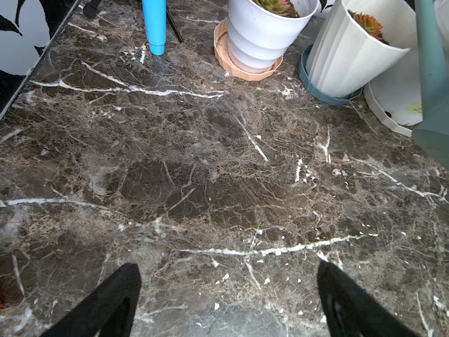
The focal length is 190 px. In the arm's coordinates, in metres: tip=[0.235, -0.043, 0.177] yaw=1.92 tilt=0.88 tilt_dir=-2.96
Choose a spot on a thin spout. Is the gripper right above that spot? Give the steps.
Thin spout: pixel (435, 87)
Where the gripper would land: (201, 257)
Offset right in the picture ~ 0.228 m
Offset up in the picture ~ 0.158 m
Picture right, in the arm's axes = (cos(yaw), sin(yaw)) = (cos(1.92), sin(1.92)) = (-0.342, 0.940)
Picture up, in the arm's axes = (-sin(yaw), cos(yaw)) = (-0.940, -0.342)
Move = offset right * picture right + offset up * picture up = 0.228 * (-0.342, 0.940) + 0.158 * (-0.940, -0.342) = (-0.226, 0.160) m
Goal = tip + move = (0.235, -0.043) + (-0.226, 0.160) = (0.009, 0.117) m
Distance to move = sqrt((-0.226)**2 + 0.160**2) = 0.277 m
Lined up (within 0.02 m)? 0.277 >= 0.02, so no
